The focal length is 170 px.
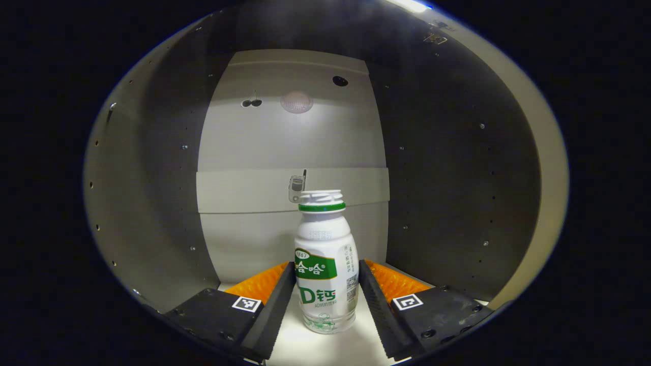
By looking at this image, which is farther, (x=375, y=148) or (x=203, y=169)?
(x=375, y=148)

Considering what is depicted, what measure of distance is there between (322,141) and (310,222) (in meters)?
0.211

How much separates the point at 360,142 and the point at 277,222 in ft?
0.758

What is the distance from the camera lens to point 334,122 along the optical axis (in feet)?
0.970

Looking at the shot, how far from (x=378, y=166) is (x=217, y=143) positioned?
31.4cm

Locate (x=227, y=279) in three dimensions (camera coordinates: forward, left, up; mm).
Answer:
(227, 189, -210)

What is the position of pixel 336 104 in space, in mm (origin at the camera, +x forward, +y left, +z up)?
(299, -26, 188)

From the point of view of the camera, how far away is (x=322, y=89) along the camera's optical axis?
293 mm

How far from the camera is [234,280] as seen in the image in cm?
23.1

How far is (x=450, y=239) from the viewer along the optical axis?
0.173m

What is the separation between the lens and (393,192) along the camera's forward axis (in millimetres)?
310

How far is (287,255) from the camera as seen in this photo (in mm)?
261

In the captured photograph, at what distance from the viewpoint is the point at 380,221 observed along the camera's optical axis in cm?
31.5

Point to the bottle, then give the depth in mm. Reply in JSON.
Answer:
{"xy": [324, 264], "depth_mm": 104}

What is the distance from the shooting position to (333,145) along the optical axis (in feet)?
0.960

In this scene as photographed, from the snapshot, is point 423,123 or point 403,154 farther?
point 403,154

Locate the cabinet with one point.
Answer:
(152, 168)

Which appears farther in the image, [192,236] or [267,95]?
[267,95]

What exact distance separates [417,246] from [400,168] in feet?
0.560
